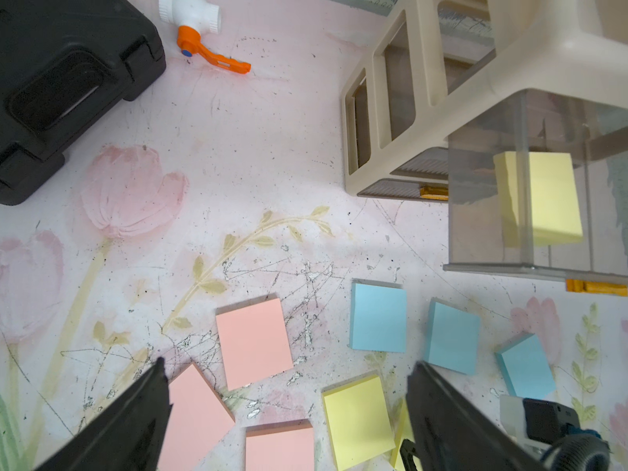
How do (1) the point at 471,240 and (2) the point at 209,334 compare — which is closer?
(1) the point at 471,240

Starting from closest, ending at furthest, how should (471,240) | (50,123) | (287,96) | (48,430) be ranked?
(471,240) → (48,430) → (50,123) → (287,96)

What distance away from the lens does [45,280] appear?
0.248 meters

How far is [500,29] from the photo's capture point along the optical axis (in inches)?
7.07

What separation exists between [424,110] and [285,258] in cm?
21.0

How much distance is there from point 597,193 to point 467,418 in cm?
32.6

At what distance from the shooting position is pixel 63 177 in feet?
0.869

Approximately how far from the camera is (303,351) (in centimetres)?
32.8

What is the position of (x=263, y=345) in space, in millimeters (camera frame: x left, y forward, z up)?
(60, 303, -118)

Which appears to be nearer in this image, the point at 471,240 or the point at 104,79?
the point at 471,240

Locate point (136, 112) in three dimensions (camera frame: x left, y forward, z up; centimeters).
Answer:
(21.7, 30.1, 14.1)

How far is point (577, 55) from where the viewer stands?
15.1cm

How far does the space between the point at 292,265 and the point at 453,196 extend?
0.194 metres

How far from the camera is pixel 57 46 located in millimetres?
227

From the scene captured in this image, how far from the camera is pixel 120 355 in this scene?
26.1 centimetres

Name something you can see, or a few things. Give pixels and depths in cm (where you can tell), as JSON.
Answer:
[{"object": "orange-handled valve", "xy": [188, 38], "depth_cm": 31.1}, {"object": "black case", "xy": [20, 90], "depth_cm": 21.6}, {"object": "pulled-out clear drawer", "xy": [476, 203]}]

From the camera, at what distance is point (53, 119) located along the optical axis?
25.6cm

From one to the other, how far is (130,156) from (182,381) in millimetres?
245
